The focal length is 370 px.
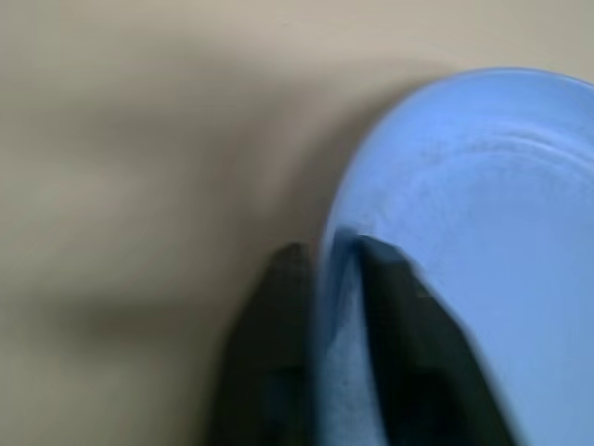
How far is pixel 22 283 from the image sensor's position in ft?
0.288

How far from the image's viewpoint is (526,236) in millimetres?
129

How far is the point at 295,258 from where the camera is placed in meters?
0.081

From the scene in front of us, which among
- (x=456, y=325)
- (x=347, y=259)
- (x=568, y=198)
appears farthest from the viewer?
(x=568, y=198)

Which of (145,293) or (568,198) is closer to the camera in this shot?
(145,293)

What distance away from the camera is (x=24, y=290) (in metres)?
0.087

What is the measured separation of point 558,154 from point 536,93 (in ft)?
0.083

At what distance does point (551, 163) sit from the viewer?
0.139 metres

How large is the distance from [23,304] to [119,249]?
0.024m

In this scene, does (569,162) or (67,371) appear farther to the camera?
(569,162)

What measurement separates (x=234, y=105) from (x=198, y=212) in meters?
0.039

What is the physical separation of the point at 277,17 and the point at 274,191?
0.072m

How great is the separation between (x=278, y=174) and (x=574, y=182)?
11.8 cm

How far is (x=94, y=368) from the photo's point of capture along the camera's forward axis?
8.6cm

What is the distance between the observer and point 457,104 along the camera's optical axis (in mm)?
130

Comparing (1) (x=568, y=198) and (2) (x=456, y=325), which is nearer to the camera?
(2) (x=456, y=325)

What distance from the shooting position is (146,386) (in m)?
0.087

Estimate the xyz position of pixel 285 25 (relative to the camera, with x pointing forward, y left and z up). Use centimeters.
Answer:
(13.6, 0.3, 7.4)

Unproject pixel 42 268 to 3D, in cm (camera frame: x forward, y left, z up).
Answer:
(9.0, 6.2, -1.1)

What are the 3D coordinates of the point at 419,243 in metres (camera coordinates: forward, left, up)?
(0.116, -0.040, -0.007)

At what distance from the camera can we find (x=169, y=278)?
0.096 meters

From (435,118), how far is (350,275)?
67 millimetres

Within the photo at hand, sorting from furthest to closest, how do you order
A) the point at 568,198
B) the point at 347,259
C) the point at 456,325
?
the point at 568,198
the point at 347,259
the point at 456,325
